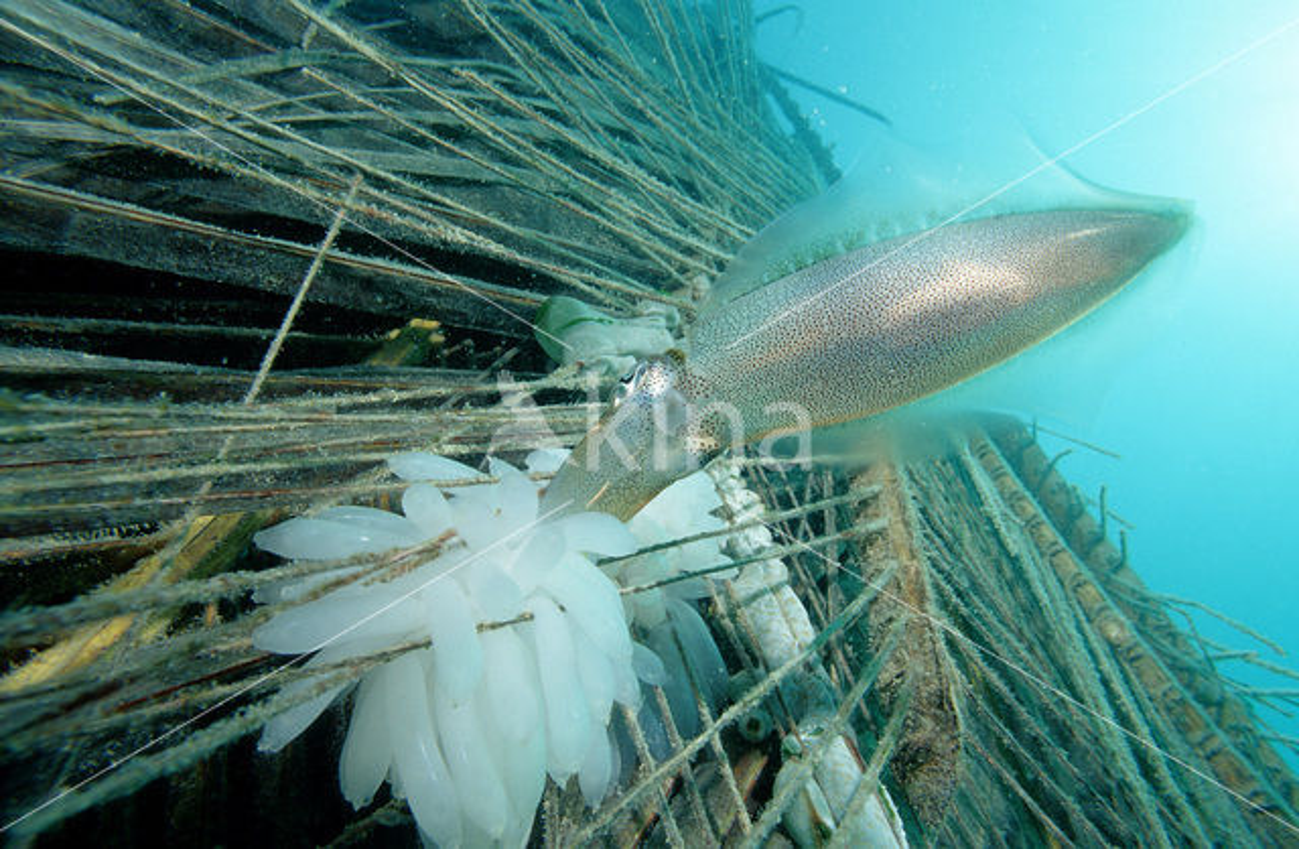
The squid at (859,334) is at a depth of 27.5 cm.
